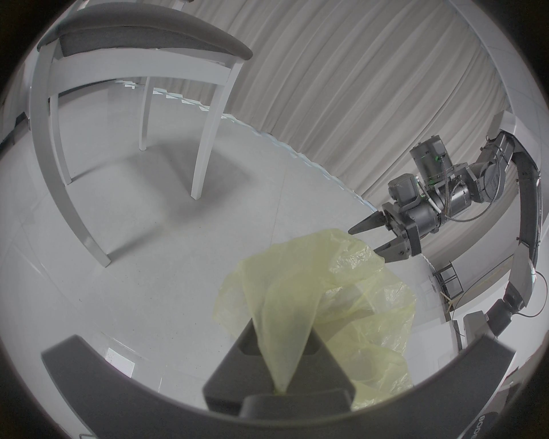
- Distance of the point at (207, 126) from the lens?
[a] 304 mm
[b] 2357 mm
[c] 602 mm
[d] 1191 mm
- [a] 304 mm
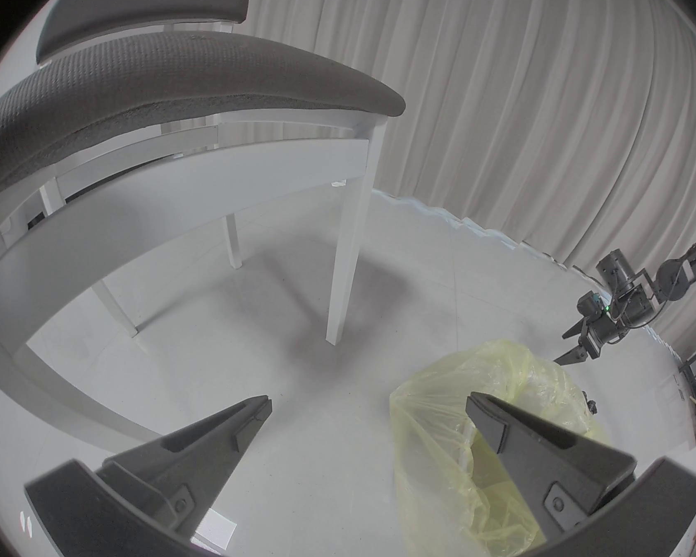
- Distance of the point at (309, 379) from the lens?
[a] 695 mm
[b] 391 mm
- [b] 391 mm
